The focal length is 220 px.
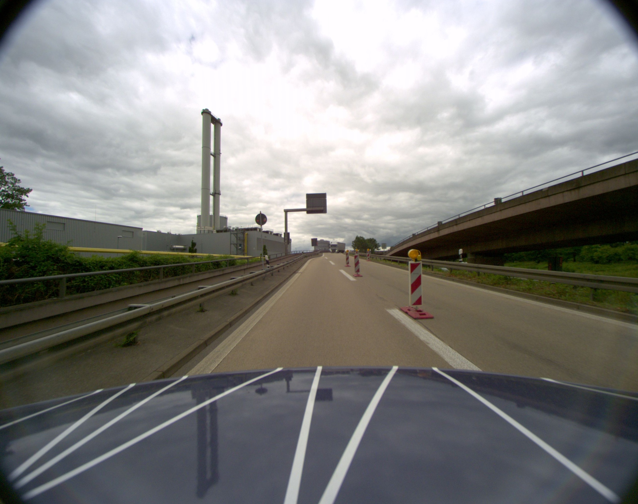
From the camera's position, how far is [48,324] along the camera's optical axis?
3.05m

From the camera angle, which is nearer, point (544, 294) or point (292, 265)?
point (544, 294)

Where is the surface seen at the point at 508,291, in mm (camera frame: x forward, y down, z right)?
(7560, 1263, 6346)

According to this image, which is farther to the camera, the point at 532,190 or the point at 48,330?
the point at 532,190

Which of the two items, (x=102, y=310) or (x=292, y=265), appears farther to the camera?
(x=292, y=265)

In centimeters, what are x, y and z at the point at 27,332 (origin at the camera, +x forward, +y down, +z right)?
(284, 98, -371)

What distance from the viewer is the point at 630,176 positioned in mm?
10158

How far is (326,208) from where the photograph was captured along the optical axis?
99.6ft

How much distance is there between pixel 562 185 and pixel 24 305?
75.0 ft

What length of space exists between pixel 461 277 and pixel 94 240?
54.4 metres

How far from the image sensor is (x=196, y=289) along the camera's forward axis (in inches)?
270

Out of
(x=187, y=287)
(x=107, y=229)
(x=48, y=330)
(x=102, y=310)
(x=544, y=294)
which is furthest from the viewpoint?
(x=107, y=229)

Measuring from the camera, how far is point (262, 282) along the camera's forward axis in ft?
37.4

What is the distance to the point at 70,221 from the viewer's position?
3616cm

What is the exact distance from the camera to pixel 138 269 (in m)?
8.98

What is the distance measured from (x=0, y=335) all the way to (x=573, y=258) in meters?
93.4

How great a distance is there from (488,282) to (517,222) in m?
11.5

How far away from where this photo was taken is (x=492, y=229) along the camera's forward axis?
63.6 feet

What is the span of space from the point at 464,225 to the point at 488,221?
2.64 m

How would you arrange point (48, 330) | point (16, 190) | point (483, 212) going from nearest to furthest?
point (48, 330)
point (483, 212)
point (16, 190)

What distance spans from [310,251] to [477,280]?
1399 inches

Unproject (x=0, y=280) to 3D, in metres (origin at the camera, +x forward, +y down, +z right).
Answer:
(5.15, 0.59, -7.35)

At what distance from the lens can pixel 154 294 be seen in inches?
197
